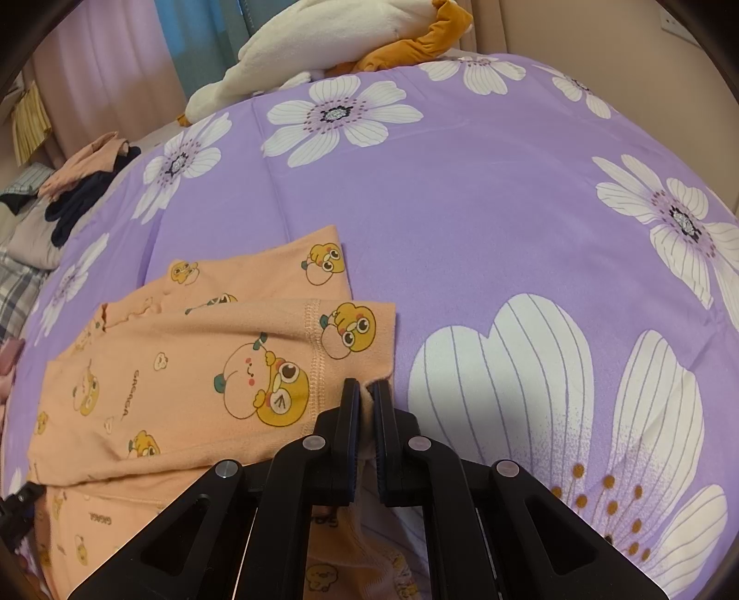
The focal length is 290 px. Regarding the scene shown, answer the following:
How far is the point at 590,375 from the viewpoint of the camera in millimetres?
97

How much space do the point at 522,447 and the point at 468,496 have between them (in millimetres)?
50

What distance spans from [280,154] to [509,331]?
0.334m

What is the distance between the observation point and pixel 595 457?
76 millimetres

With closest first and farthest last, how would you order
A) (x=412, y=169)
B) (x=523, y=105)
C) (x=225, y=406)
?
(x=225, y=406), (x=412, y=169), (x=523, y=105)

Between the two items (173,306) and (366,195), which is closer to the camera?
(173,306)

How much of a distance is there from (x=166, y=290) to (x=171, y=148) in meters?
0.435

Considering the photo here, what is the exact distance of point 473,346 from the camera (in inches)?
4.70

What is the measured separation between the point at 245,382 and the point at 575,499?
0.145 metres

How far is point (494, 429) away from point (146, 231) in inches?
17.37

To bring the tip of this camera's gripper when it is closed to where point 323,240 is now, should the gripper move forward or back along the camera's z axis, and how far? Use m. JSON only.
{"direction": "forward", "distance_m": 0.028}

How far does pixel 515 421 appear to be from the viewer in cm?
9.6

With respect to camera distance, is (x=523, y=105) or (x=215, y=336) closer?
(x=215, y=336)

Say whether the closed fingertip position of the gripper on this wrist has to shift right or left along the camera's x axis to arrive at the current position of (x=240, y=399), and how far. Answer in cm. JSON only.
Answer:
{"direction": "left", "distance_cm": 5.6}

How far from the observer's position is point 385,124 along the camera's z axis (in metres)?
0.306

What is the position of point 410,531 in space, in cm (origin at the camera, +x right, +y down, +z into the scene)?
(1.5, 7.6, 7.9)

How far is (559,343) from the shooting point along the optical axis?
0.110 metres

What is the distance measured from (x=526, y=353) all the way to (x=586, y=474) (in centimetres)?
6.1

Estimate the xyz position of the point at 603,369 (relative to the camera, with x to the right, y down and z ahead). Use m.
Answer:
(0.107, 0.024, 0.096)

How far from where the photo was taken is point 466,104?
0.320m

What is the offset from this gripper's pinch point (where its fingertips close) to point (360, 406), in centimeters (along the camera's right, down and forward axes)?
(-0.4, -0.4, -2.9)

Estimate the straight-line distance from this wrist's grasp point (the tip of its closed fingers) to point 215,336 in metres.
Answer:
0.085

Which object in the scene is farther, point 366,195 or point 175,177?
point 175,177

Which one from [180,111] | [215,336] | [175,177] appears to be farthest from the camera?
[180,111]

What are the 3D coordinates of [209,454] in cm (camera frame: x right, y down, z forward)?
(-6.6, 5.7, 9.4)

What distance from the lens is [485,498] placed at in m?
0.060

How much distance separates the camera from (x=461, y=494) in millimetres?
55
